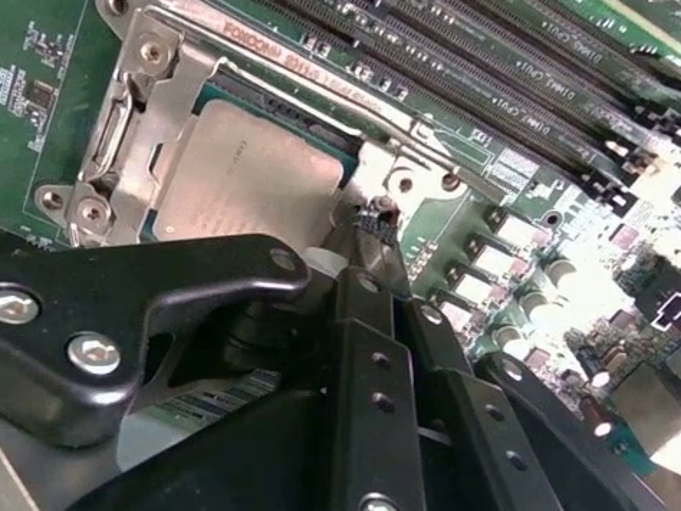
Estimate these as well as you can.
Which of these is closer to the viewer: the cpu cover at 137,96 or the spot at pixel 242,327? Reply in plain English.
Between the cpu cover at 137,96 and the spot at pixel 242,327, the one closer to the camera is the spot at pixel 242,327.
